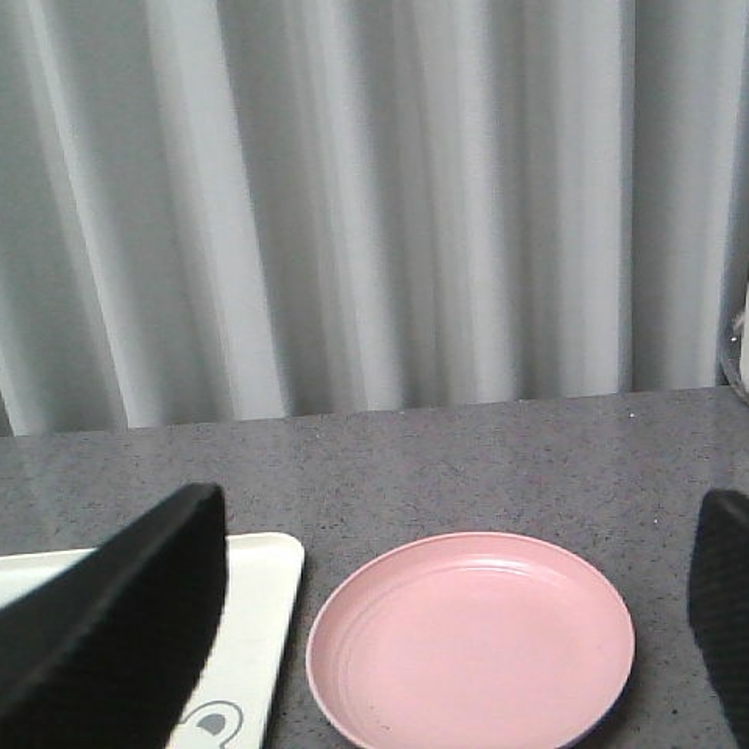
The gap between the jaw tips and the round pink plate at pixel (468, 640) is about 403 millimeters.
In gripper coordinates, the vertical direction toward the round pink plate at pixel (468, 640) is down.
